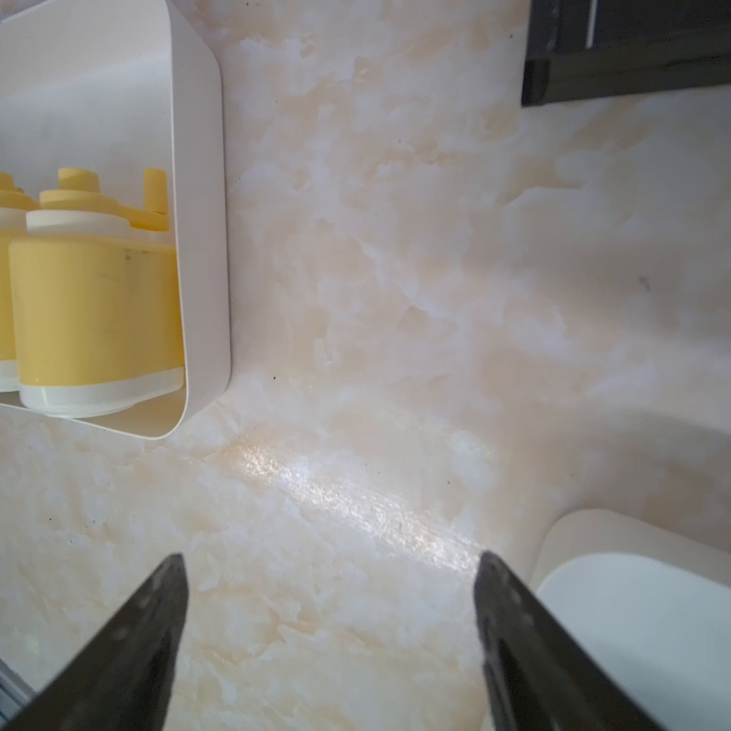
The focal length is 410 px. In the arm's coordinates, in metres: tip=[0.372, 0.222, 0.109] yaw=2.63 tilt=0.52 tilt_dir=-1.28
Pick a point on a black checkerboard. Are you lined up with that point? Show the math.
Black checkerboard: pixel (708, 57)
Spot straight below the gripper: (416, 450)
Error right in the picture ~ 0.084 m
Error up in the picture ~ 0.128 m
Picture right, in the arm's axes = (cos(yaw), sin(yaw)) = (cos(2.63), sin(2.63)) = (-0.872, 0.490)
Picture up, in the arm's axes = (-sin(yaw), cos(yaw)) = (-0.490, -0.872)
Move = error right * picture right + error up * picture up = 0.084 * (-0.872, 0.490) + 0.128 * (-0.490, -0.872) = (-0.136, -0.070) m
Target = tip + move = (0.372, 0.222) + (-0.136, -0.070) = (0.236, 0.152) m
Length of the move = sqrt((-0.136)**2 + (-0.070)**2) = 0.153 m
Lined up (within 0.02 m)? 0.153 >= 0.02, so no
